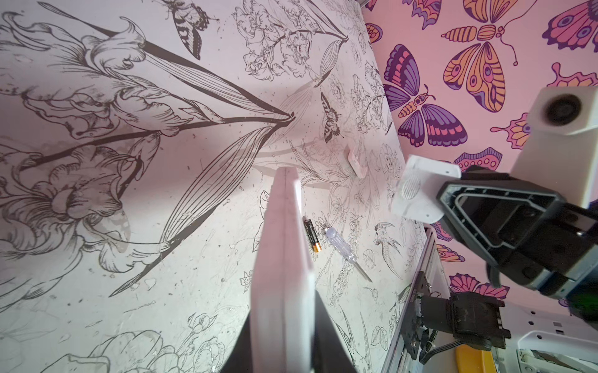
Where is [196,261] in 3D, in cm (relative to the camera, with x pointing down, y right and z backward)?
(6.6, -8.0, -18.7)

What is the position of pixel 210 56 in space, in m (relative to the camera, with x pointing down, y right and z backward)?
(-0.131, -0.085, -0.233)

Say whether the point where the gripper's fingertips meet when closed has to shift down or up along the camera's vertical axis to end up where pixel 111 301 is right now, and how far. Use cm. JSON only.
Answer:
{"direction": "down", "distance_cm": 2.6}

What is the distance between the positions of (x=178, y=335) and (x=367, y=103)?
1.813 feet

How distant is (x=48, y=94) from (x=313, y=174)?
27.5cm

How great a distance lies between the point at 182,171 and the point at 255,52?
18.8 centimetres

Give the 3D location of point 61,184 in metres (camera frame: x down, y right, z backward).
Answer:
(0.002, -0.148, -0.138)

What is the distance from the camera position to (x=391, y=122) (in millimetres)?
634

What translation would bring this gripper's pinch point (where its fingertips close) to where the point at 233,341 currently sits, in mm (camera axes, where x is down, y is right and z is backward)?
(88, -49, -103)

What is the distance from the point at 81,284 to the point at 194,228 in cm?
7.7

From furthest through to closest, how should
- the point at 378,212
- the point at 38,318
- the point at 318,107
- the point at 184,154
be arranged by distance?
1. the point at 378,212
2. the point at 318,107
3. the point at 184,154
4. the point at 38,318

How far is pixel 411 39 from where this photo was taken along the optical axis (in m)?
0.607

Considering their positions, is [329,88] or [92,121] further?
[329,88]

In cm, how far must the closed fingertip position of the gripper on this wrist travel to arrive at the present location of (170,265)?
12.3

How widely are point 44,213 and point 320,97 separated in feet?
1.180

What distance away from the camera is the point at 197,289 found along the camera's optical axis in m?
0.183

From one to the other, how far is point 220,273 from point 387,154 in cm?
51.3

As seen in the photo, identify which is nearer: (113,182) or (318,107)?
(113,182)

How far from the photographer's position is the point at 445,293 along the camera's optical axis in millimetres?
687

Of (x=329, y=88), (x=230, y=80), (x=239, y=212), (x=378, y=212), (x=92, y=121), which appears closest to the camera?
(x=92, y=121)

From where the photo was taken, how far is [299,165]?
304mm

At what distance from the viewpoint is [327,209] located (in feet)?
1.090

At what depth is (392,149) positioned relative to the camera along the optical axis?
59.2cm

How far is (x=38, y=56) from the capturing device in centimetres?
14.0

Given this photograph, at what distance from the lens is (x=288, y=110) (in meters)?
0.309

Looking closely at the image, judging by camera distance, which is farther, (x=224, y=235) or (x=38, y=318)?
(x=224, y=235)

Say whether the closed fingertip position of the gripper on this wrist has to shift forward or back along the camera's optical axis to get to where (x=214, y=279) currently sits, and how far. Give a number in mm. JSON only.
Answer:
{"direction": "forward", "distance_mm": 100}
